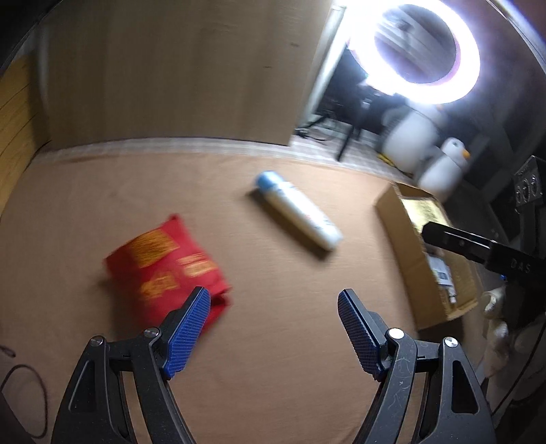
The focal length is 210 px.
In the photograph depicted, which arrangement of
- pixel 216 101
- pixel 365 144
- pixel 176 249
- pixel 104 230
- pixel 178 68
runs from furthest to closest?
pixel 365 144
pixel 216 101
pixel 178 68
pixel 104 230
pixel 176 249

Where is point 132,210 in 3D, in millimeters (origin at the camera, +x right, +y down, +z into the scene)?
(-189, -31, 234)

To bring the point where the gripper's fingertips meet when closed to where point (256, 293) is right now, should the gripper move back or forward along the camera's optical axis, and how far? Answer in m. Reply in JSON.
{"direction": "forward", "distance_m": 0.095}

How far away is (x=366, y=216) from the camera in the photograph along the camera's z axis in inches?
13.79

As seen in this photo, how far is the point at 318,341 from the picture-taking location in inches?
8.29

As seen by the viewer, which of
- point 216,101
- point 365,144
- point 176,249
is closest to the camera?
point 176,249

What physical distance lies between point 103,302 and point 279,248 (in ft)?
0.734

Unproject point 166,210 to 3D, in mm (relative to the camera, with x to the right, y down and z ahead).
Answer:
(-141, -30, 249)

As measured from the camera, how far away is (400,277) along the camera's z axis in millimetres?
295

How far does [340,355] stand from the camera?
0.206m

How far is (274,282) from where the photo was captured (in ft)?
0.780

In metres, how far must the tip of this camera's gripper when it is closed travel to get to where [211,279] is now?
0.083

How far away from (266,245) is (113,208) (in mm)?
220

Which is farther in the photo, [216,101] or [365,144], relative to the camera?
[365,144]

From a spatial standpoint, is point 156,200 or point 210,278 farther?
point 156,200

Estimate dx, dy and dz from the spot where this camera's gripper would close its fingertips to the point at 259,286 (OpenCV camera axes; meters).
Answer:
(-0.016, 0.025, 0.100)

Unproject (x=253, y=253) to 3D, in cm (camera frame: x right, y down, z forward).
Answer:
(-2.5, 2.4, 25.1)

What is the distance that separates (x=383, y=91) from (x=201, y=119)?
38.3 centimetres

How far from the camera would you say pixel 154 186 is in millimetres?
264

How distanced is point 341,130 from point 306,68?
0.909 feet

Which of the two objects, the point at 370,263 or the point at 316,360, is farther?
the point at 370,263

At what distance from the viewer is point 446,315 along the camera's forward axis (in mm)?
199

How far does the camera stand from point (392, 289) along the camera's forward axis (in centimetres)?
27.8

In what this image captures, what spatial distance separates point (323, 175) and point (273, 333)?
292 mm

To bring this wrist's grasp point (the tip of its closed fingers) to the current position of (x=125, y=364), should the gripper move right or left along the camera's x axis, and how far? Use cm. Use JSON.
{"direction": "left", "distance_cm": 5.6}

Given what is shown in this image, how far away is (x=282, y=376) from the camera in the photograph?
180mm

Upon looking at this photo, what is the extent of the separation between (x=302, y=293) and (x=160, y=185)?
0.244 meters
